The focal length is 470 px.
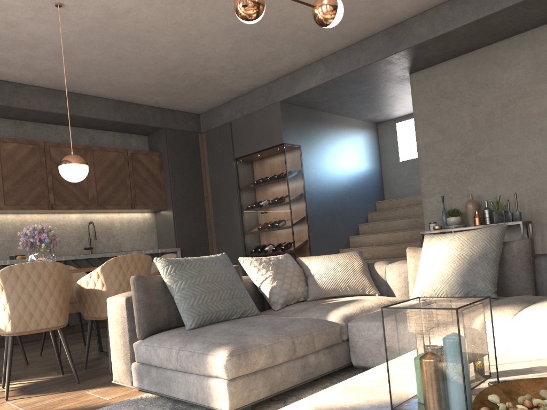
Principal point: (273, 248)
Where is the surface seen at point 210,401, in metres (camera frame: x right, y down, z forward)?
(-0.28, 0.69, 2.13)

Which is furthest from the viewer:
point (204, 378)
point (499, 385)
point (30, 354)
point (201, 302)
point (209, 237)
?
point (209, 237)

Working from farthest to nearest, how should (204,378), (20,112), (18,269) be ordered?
(20,112)
(18,269)
(204,378)

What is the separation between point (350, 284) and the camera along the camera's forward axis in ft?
10.9

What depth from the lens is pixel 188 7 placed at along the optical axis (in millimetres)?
4319

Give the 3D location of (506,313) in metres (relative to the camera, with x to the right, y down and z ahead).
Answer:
(1.06, 0.30, 2.15)

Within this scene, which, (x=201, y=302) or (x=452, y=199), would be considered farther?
(x=452, y=199)

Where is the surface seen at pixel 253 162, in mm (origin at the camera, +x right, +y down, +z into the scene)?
(-286, -1233, 6745)

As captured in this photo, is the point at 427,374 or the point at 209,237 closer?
the point at 427,374

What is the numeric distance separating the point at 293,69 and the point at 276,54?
55 cm

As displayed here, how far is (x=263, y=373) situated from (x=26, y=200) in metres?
4.73

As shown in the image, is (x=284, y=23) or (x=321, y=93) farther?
(x=321, y=93)

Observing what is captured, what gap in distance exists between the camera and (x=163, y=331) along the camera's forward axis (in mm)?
2691

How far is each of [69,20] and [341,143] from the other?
4.14 metres

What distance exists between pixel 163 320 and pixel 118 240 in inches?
180

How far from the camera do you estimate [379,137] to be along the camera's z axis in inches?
316

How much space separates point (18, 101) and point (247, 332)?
16.0ft

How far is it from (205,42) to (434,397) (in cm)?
483

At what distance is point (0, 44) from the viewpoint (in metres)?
4.65

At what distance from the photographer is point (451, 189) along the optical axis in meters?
5.50

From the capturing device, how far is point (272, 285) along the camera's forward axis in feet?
10.5

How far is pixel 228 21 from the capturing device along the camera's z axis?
4.64 meters

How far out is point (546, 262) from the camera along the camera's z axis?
268 centimetres
